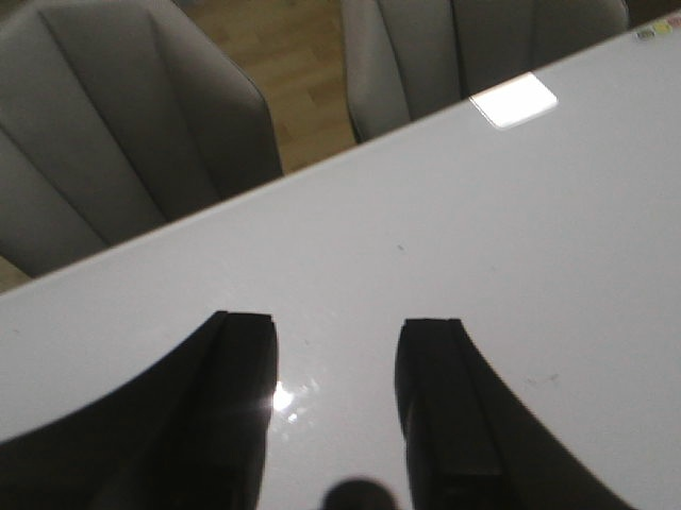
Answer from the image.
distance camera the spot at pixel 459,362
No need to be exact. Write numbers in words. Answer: Ten centimetres.
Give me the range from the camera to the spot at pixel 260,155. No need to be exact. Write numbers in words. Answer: Ninety-two centimetres.
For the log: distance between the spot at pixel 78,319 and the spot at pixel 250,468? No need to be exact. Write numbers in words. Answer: Sixty-seven centimetres.
